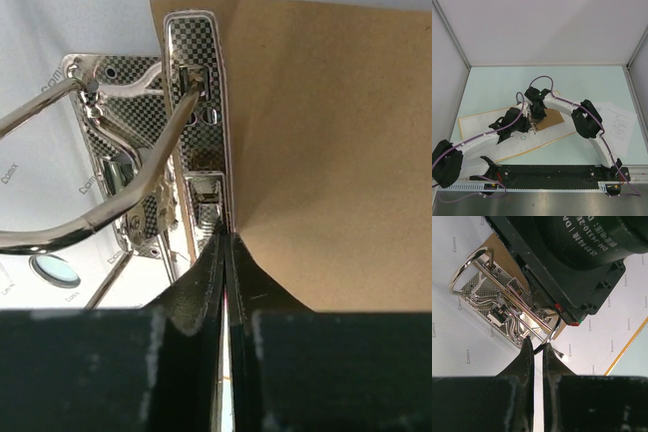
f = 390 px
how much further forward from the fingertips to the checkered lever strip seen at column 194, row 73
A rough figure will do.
1 centimetre
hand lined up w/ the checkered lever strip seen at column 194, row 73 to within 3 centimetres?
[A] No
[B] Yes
A
